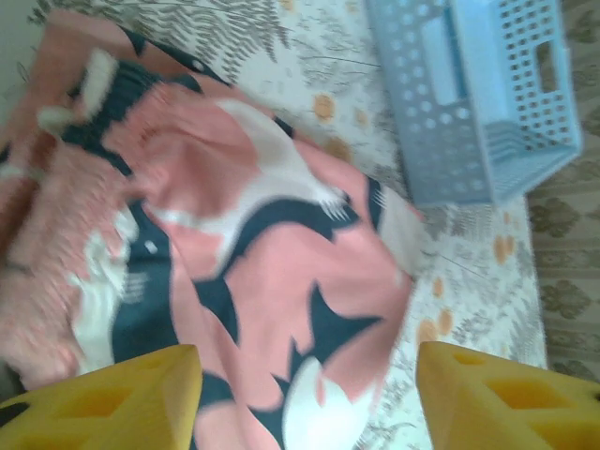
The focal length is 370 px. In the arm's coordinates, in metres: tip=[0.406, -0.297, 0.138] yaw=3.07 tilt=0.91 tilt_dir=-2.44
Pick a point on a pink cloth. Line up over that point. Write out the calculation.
Pink cloth: pixel (282, 262)
Spot straight below the gripper: (171, 326)
Error right in the picture ≈ 0.049 m
Error up in the picture ≈ 0.029 m
Picture right, in the arm's axes = (cos(yaw), sin(yaw)) = (cos(3.07), sin(3.07)) = (-0.997, 0.072)
Picture up, in the arm's axes = (-sin(yaw), cos(yaw)) = (-0.072, -0.997)
Move = error right * picture right + error up * picture up = 0.049 * (-0.997, 0.072) + 0.029 * (-0.072, -0.997) = (-0.051, -0.025) m
New position = tip + move = (0.406, -0.297) + (-0.051, -0.025) = (0.355, -0.322) m
Length of the move = sqrt((-0.051)^2 + (-0.025)^2) = 0.057 m
Already lined up (within 0.02 m)? 0.057 >= 0.02, so no
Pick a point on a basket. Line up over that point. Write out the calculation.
Basket: pixel (469, 141)
Spot straight below the gripper: (171, 326)
Error right in the picture ≈ 0.222 m
Error up in the picture ≈ 0.127 m
Picture right, in the arm's axes = (cos(yaw), sin(yaw)) = (cos(3.07), sin(3.07)) = (-0.997, 0.072)
Picture up, in the arm's axes = (-sin(yaw), cos(yaw)) = (-0.072, -0.997)
Move = error right * picture right + error up * picture up = 0.222 * (-0.997, 0.072) + 0.127 * (-0.072, -0.997) = (-0.230, -0.111) m
New position = tip + move = (0.406, -0.297) + (-0.230, -0.111) = (0.176, -0.408) m
Length of the move = sqrt((-0.230)^2 + (-0.111)^2) = 0.255 m
Already lined up (within 0.02 m)? 0.255 >= 0.02, so no
